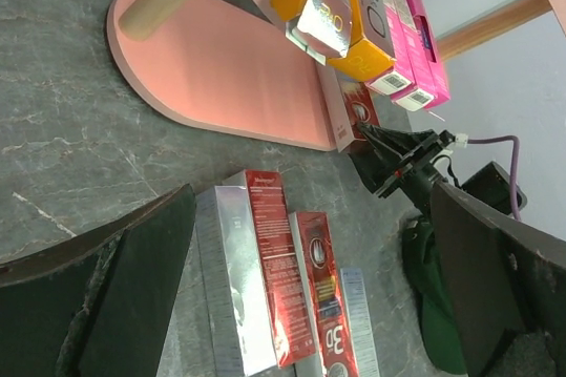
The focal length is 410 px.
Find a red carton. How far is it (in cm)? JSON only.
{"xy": [293, 336], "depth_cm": 40.0}
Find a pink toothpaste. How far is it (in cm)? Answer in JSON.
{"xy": [442, 93], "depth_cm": 43.1}
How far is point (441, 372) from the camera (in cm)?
66.4
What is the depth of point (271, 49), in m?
0.57
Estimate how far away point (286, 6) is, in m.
0.28
